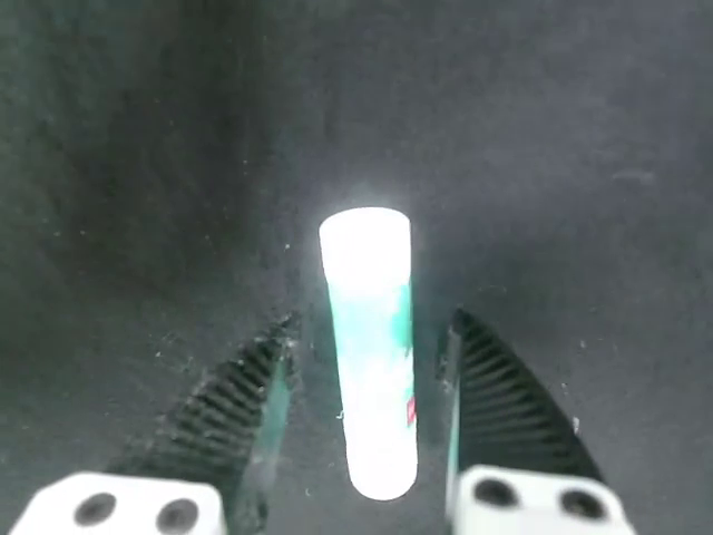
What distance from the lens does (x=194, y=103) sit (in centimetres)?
11.3

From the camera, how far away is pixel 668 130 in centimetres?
11.3

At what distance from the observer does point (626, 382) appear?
14.6cm

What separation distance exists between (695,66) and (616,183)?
2.8 cm

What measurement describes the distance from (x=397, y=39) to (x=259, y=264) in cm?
6.3

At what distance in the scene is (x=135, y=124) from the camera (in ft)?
0.380

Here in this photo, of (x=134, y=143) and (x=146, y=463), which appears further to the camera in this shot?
(x=134, y=143)

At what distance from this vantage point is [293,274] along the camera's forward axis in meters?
0.132

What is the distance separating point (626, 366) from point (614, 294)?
0.082 feet

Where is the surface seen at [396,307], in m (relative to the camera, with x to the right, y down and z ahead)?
(0.011, 0.011, 0.124)

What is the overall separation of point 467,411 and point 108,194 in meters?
0.097

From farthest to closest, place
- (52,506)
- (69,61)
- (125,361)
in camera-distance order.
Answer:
(125,361)
(69,61)
(52,506)

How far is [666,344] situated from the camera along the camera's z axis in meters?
0.139

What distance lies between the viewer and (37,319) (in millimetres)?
141

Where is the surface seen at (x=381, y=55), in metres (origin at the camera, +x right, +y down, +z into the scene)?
(0.007, -0.044, 0.108)

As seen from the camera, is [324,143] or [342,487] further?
[342,487]

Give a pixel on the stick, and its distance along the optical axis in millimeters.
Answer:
(368,346), 127 millimeters

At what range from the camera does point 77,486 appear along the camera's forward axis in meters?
0.077
